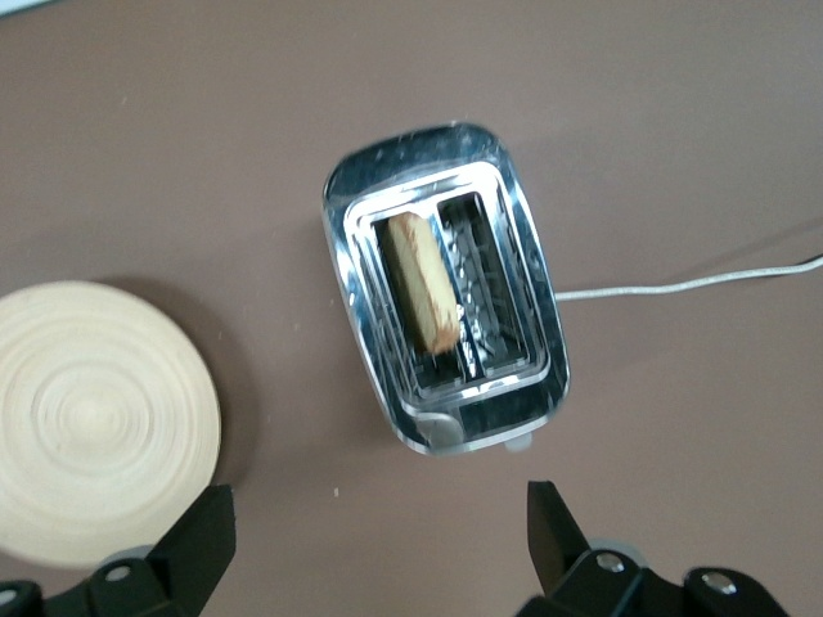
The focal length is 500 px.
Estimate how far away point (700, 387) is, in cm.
57.4
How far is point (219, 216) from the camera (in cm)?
54.7
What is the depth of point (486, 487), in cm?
57.8
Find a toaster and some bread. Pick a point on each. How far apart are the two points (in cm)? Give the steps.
Toaster: pixel (484, 417), depth ≈ 39.1 cm
Bread: pixel (423, 282), depth ≈ 36.9 cm
Gap across the image ≈ 11.5 cm
Depth gap = 39.1 - 36.9 = 2.2 cm
Distance = √(gap across the image² + depth gap²) = √(11.5² + 2.2²) = 11.7 cm
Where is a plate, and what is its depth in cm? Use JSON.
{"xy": [90, 417], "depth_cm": 55.1}
